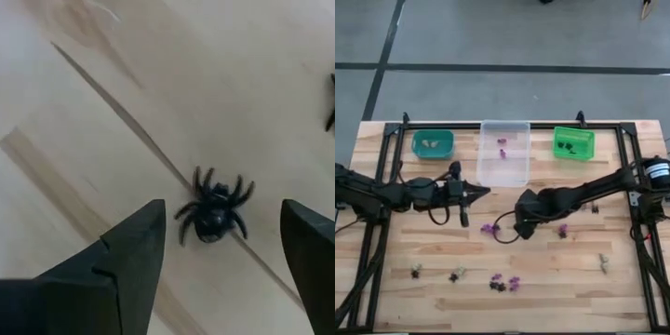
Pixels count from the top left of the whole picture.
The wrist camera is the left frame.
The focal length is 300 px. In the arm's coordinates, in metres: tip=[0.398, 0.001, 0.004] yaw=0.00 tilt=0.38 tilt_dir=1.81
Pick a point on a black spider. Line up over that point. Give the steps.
Black spider: pixel (214, 209)
Going straight down, the gripper lands at: (228, 214)
Error right in the picture ≈ -0.005 m
Error up in the picture ≈ 0.002 m
Picture right, in the arm's axes = (cos(yaw), sin(yaw)) = (cos(0.00), sin(0.00)) = (1.000, 0.000)
Picture up, in the arm's axes = (-sin(yaw), cos(yaw)) = (0.000, 1.000)
Move = error right · picture right + error up · picture up = -0.005 · (1.000, 0.000) + 0.002 · (0.000, 1.000) = (-0.005, 0.002) m
Target = tip + move = (0.398, 0.001) + (-0.005, 0.002) = (0.393, 0.003) m
Distance to move = √((-0.005)² + 0.002²) = 0.005 m
Already lined up (within 0.02 m)? 0.005 < 0.02, so yes
